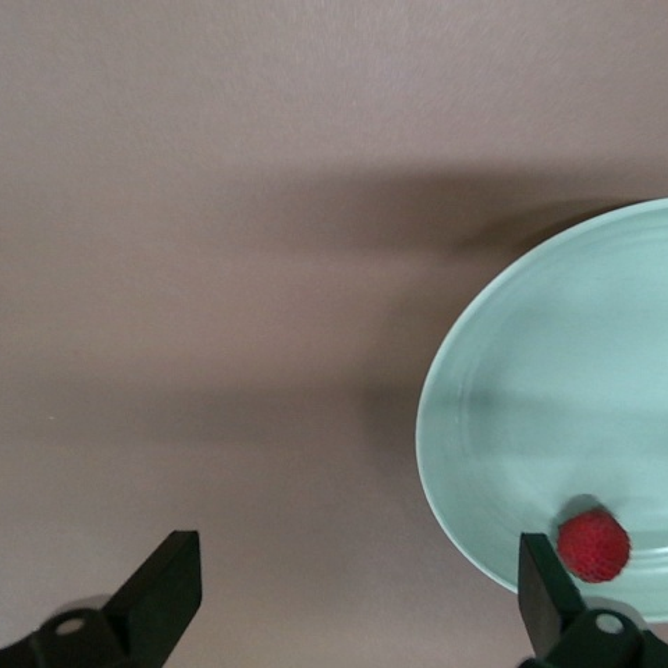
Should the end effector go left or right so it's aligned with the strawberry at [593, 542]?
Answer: right
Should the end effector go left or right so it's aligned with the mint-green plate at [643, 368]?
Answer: right
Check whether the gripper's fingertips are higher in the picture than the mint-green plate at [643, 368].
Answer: no
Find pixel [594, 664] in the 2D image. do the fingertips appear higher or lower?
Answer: higher
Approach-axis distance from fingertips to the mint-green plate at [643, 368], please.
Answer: 6.4 centimetres
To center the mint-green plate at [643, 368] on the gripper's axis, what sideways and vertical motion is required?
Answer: right 11.3 centimetres, then up 4.5 centimetres
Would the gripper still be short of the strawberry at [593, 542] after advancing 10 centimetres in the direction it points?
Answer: no
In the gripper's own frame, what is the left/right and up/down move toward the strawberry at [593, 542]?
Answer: right 9.8 centimetres, then down 3.4 centimetres
